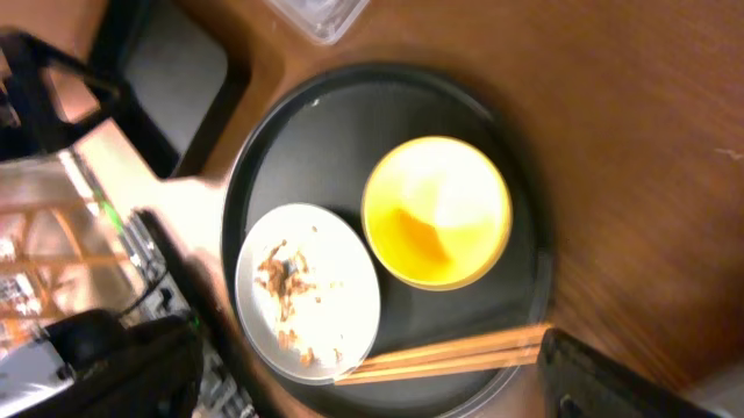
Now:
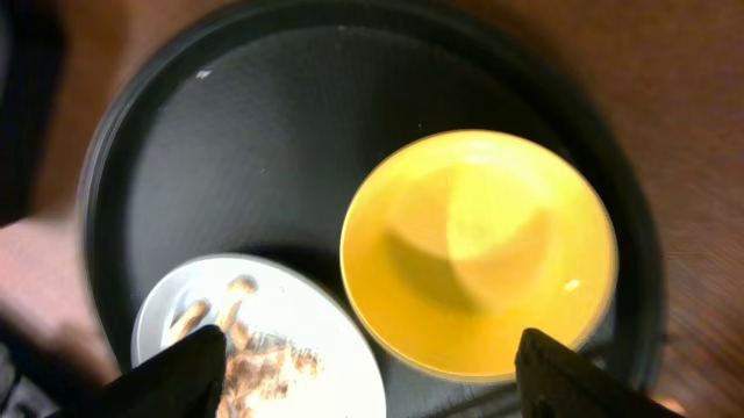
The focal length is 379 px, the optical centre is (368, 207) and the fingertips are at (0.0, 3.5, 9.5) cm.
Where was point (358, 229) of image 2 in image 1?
[378, 195]
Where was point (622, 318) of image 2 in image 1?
[534, 279]
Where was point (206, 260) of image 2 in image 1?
[290, 205]
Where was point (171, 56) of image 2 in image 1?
[296, 94]
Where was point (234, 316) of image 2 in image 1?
[299, 247]
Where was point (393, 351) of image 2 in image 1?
[391, 271]
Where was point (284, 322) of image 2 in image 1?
[328, 254]
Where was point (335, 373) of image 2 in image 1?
[352, 292]
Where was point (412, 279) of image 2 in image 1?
[410, 235]
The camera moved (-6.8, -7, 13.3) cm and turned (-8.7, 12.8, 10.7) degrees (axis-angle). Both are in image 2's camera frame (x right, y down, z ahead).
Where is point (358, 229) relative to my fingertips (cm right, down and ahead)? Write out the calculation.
Same point in image 1: (378, 195)
Lens distortion: small
Without the rotation = (378, 195) rotated by (8.7, -12.8, -10.7) degrees = (284, 142)
Shift in y = 142 - 229 = -87 px
Pixels from centre = 142 - 207 = -65 px
Depth = (focal length · move down - pixels from centre · move ahead) / shift = (379 · (-7) - (-65) · 13.3) / (-87) = (-2653 - (-864.5)) / (-87) = -1788.5 / (-87) = 20.6 cm
Right of the camera = (x - centre x) · depth / focal length = (358 - 368) · 20.6 / 379 = -0.5 cm
Down from the camera = (y - centre y) · depth / focal length = (229 - 207) · 20.6 / 379 = 1.2 cm
Offset = (right, down, depth) - fingertips = (-0.5, 1.2, 20.6) - (0.0, 3.5, 9.5) = (-0.5, -2.3, 11.1) cm
Between the fingers? no
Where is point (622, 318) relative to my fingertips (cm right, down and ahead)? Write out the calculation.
Same point in image 1: (534, 279)
Lens distortion: small
Without the rotation = (534, 279) rotated by (8.7, -12.8, -10.7) degrees = (444, 196)
Shift in x = 444 - 622 = -178 px
Pixels from centre = 444 - 368 = 76 px
Depth = (focal length · move right - pixels from centre · move ahead) / shift = (379 · (-6.8) - 76 · 13.3) / (-178) = (-2577.2 - 1010.8) / (-178) = -3588 / (-178) = 20.2 cm
Right of the camera ≈ 13.7 cm
Down from the camera ≈ 6.0 cm
Offset = (right, down, depth) - fingertips = (13.7, 6.0, 20.2) - (0.0, 3.5, 9.5) = (13.7, 2.5, 10.7) cm
Between the fingers? no
